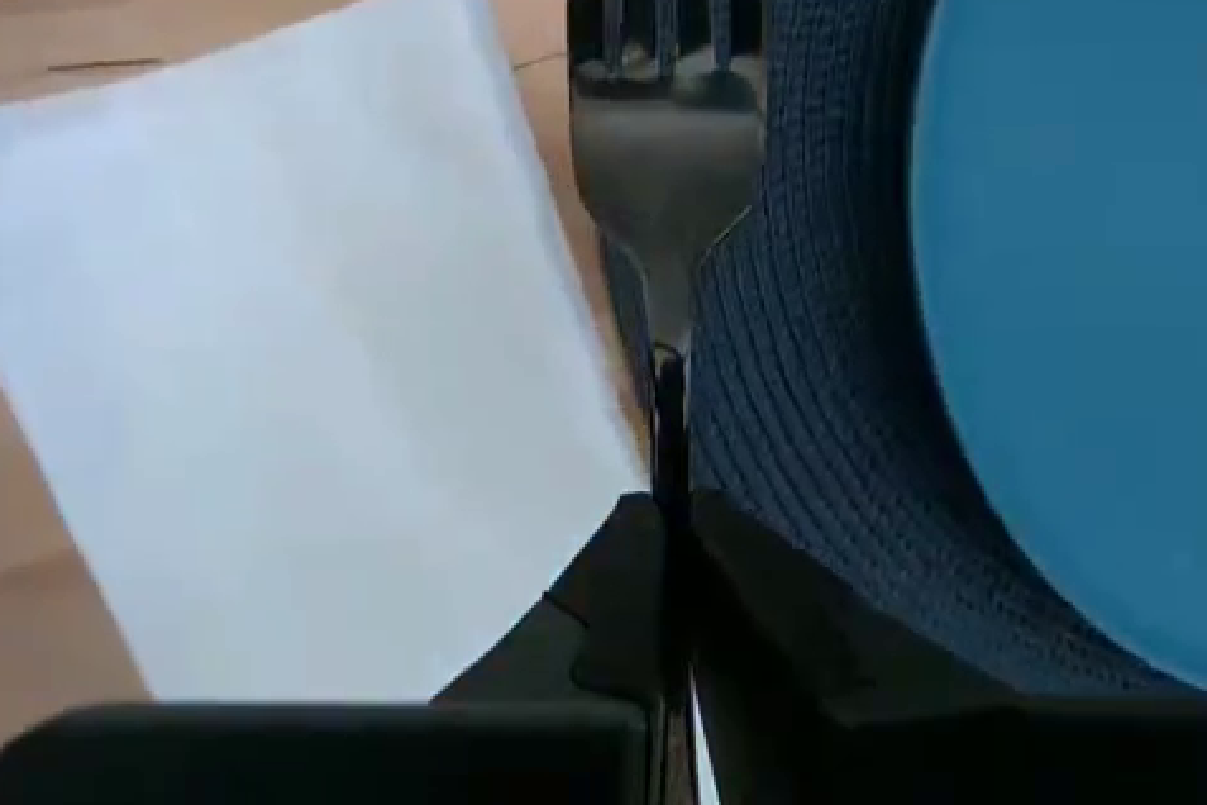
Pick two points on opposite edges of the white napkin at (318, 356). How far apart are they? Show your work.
Actual size ≈ 12.8 cm
Opposite edges: (35, 450), (573, 272)
Size in the image = √((573 - 35)² + (450 - 272)²) = 567 px
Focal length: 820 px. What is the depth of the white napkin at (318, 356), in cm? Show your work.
Depth = focal length × actual size / size in the image = 820 × 12.8 / 567 = 18.5 cm
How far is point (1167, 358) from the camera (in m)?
0.221
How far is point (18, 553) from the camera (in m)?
0.184
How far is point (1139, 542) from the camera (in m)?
0.225
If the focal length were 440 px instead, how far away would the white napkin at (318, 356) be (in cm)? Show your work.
Depth = focal length × actual size / size in the image = 440 × 12.8 / 567 = 9.9 cm
